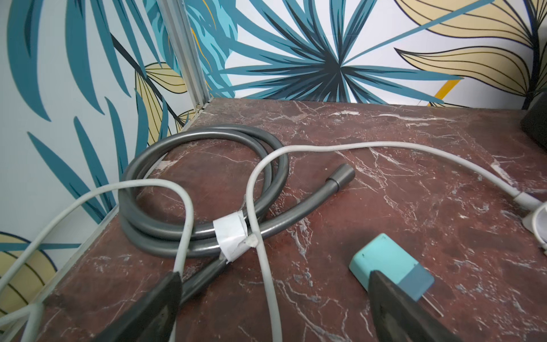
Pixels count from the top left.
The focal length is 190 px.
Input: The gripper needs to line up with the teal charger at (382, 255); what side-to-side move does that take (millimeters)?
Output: 90 millimeters to the right.
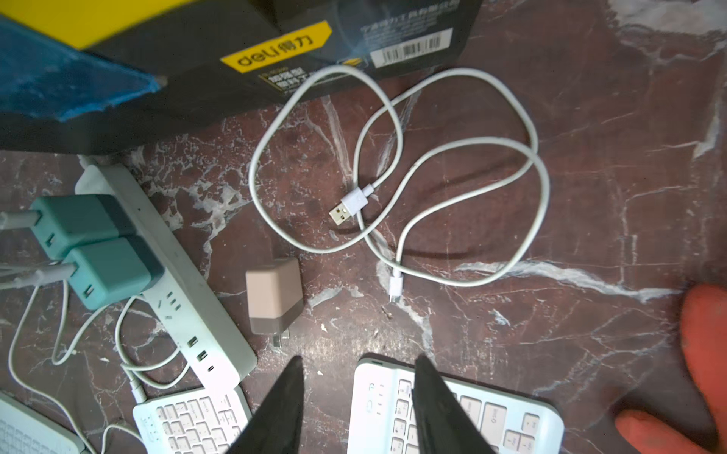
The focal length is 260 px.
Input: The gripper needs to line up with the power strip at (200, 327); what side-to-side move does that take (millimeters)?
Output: 136 millimeters to the left.
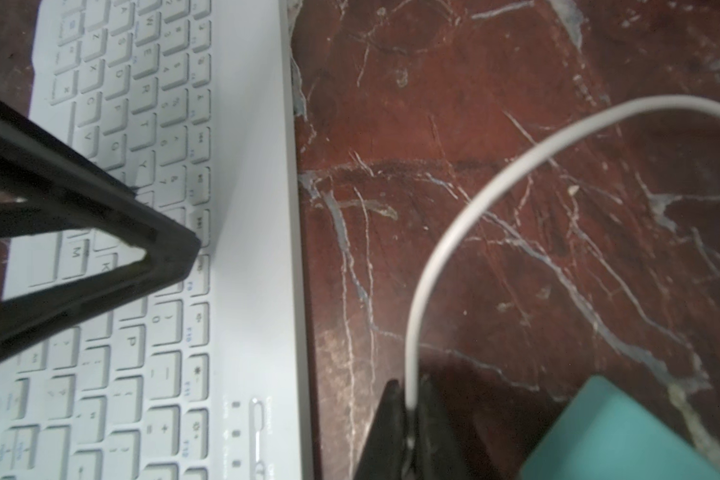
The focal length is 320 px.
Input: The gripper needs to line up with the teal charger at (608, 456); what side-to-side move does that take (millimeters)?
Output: 41 millimeters to the right.
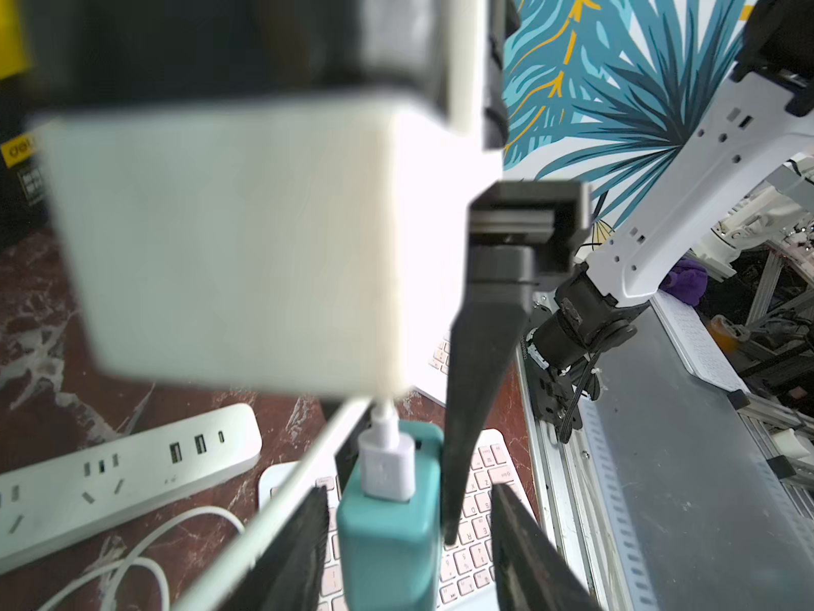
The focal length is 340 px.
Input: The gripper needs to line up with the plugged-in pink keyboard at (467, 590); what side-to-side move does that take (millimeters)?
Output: 48 millimeters to the right.
